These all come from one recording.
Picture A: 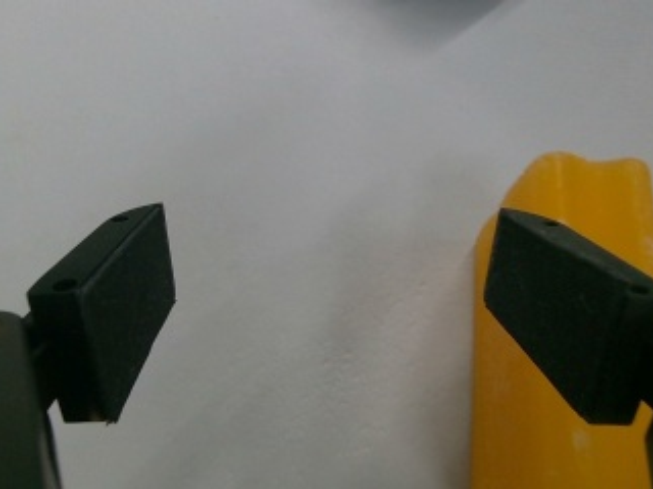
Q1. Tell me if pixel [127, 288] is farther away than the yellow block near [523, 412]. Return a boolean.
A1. false

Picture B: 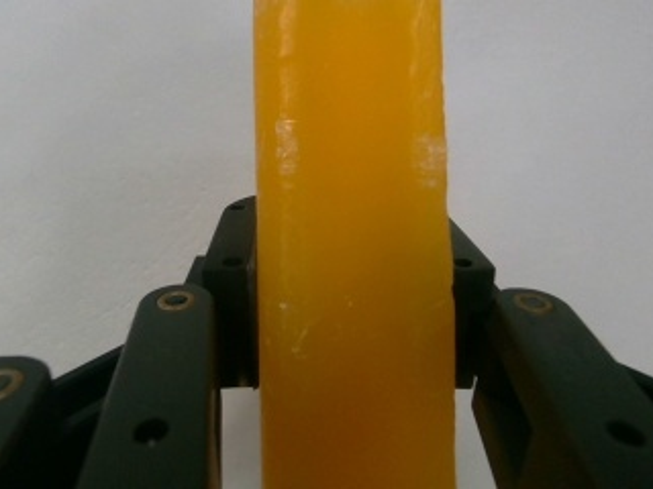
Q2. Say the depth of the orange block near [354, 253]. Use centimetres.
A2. 7.5 centimetres

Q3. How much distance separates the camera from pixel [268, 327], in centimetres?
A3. 7.6 centimetres

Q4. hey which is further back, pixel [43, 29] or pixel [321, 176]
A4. pixel [43, 29]

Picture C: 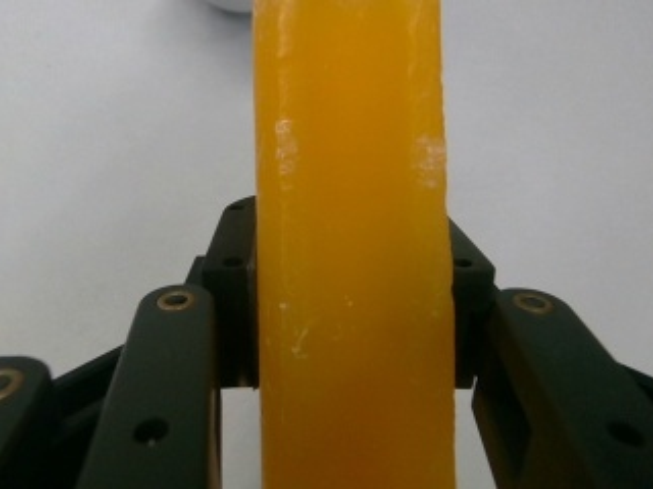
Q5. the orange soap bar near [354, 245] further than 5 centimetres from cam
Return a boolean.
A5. true

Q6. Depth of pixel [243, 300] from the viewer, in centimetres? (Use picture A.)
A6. 17.8 centimetres

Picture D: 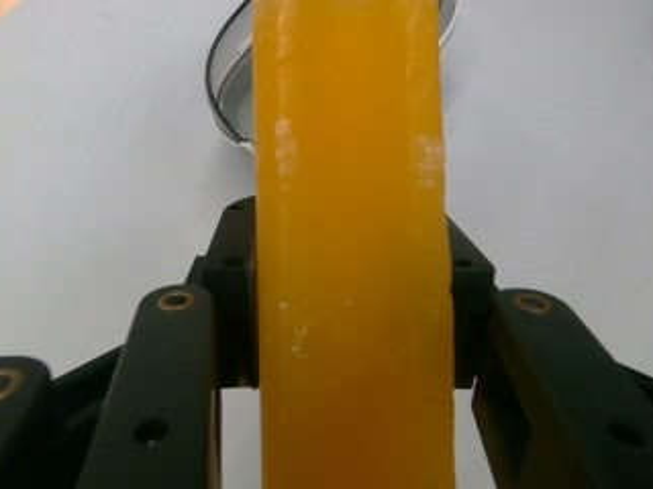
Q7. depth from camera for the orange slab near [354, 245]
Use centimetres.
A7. 7.6 centimetres

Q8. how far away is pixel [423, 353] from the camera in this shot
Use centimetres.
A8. 7.6 centimetres

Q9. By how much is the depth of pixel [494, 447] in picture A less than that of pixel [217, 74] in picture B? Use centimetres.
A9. 3.2 centimetres

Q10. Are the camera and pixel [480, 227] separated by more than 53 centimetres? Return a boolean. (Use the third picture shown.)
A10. false

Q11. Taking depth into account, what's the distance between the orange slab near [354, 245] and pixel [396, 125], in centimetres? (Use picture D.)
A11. 2.3 centimetres

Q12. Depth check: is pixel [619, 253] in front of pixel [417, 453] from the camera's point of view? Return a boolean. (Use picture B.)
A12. false

